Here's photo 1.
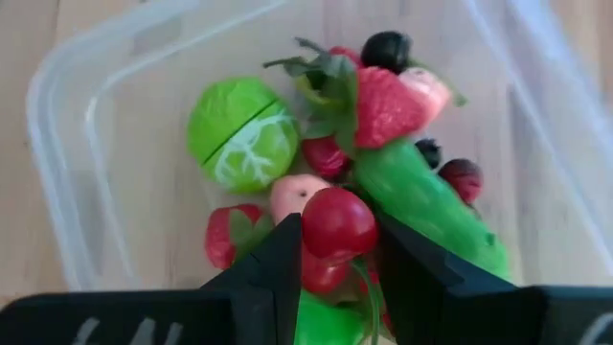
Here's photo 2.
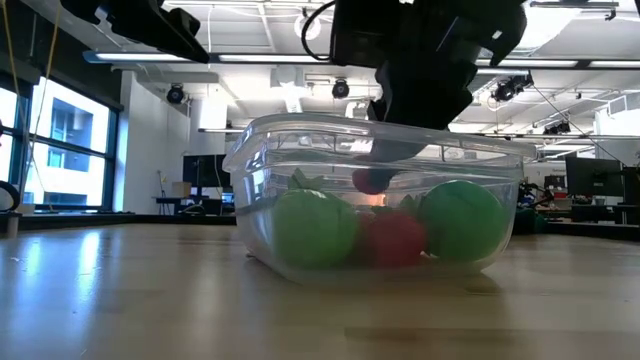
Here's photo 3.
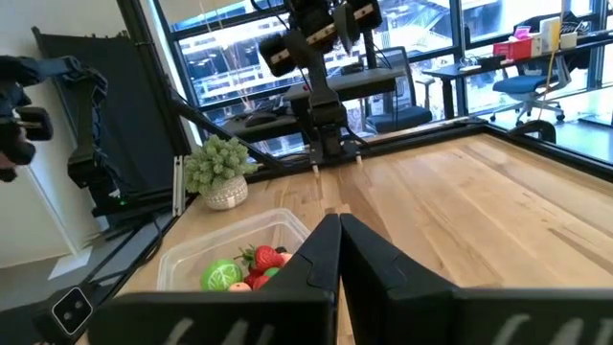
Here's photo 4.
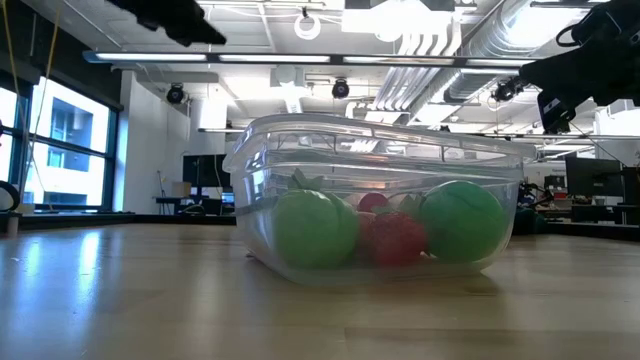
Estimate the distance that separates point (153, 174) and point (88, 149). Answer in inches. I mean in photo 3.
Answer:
66.6 inches.
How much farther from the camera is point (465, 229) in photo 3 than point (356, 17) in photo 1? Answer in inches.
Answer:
9.4 inches.
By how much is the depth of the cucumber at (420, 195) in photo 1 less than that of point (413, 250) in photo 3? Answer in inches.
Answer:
10.7 inches.
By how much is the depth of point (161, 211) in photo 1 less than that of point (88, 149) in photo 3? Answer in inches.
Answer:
23.9 inches.
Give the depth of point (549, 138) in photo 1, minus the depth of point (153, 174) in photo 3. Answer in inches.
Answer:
-86.2 inches.
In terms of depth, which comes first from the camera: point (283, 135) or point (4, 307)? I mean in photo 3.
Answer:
Point (283, 135).
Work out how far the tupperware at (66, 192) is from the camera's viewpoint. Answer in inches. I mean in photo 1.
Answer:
6.8 inches.
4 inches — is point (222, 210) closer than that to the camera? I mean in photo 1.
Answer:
No.
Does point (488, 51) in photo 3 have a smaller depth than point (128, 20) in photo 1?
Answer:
No.
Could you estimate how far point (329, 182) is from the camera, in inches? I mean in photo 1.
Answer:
5.5 inches.
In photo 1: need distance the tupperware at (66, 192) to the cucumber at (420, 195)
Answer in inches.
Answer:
7.4 inches.
